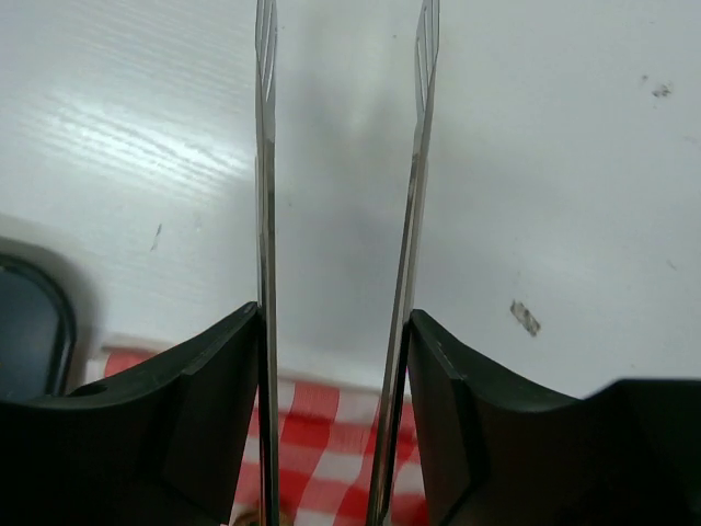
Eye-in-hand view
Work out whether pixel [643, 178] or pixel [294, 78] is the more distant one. pixel [643, 178]
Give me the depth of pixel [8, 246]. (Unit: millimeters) 228
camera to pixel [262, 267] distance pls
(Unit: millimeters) 252
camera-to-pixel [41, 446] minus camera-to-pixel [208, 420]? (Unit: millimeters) -47
